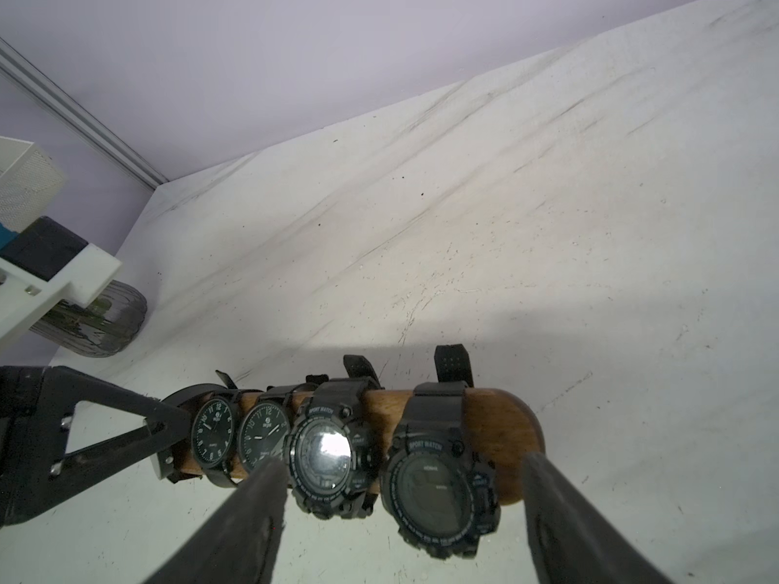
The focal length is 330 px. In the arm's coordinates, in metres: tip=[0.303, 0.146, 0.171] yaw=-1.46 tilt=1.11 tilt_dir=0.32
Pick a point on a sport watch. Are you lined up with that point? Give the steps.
Sport watch: at (437, 484)
Where the gripper would land, going straight down: (445, 487)
Error right in the picture ≈ -0.004 m
Error up in the picture ≈ 0.001 m
Picture right, in the arm's axes = (cos(yaw), sin(yaw)) = (cos(-1.46), sin(-1.46)) = (0.111, -0.994)
Picture up, in the arm's axes = (-sin(yaw), cos(yaw)) = (0.994, 0.111)
Move = error right × picture right + error up × picture up = -0.004 × (0.111, -0.994) + 0.001 × (0.994, 0.111) = (0.001, 0.004) m
New position = tip + move = (0.303, 0.146) + (0.001, 0.004) = (0.304, 0.150) m
Length of the move = √(0.001² + 0.004²) = 0.004 m
Lined up (within 0.02 m)? 0.004 < 0.02, so yes
